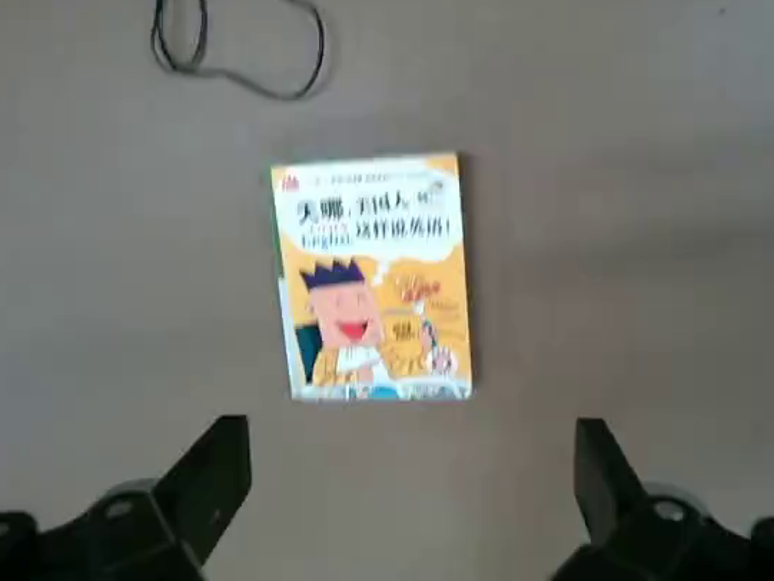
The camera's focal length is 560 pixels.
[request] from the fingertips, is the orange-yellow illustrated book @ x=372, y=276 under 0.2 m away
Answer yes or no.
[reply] no
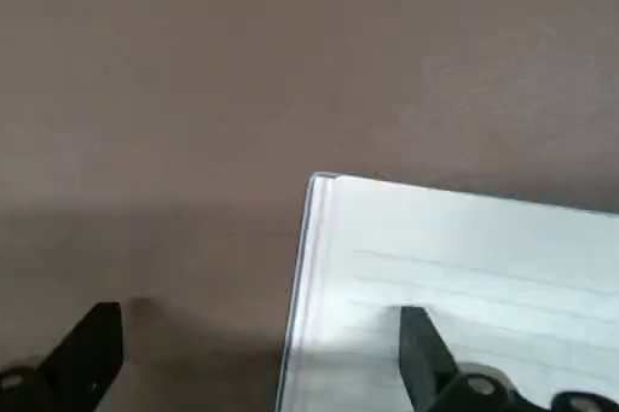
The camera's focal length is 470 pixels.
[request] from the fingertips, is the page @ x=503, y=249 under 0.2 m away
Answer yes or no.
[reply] yes
